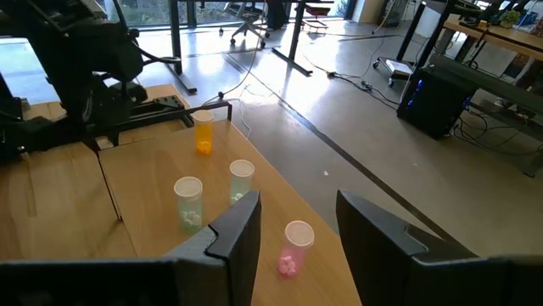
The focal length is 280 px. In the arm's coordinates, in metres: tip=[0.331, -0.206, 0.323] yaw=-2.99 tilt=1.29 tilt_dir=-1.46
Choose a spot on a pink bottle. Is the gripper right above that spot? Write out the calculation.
Pink bottle: pixel (295, 246)
Where the gripper would land: below the picture
Error right in the picture ~ 0.023 m
Error up in the picture ~ 0.064 m
Picture right, in the arm's axes = (cos(yaw), sin(yaw)) = (cos(-2.99), sin(-2.99)) = (-0.989, -0.151)
Picture up, in the arm's axes = (-sin(yaw), cos(yaw)) = (0.151, -0.989)
Move = error right * picture right + error up * picture up = 0.023 * (-0.989, -0.151) + 0.064 * (0.151, -0.989) = (-0.013, -0.067) m
Goal = tip + move = (0.331, -0.206) + (-0.013, -0.067) = (0.318, -0.273) m
Length of the move = sqrt((-0.013)**2 + (-0.067)**2) = 0.068 m
Lined up (within 0.02 m)? 0.068 >= 0.02, so no
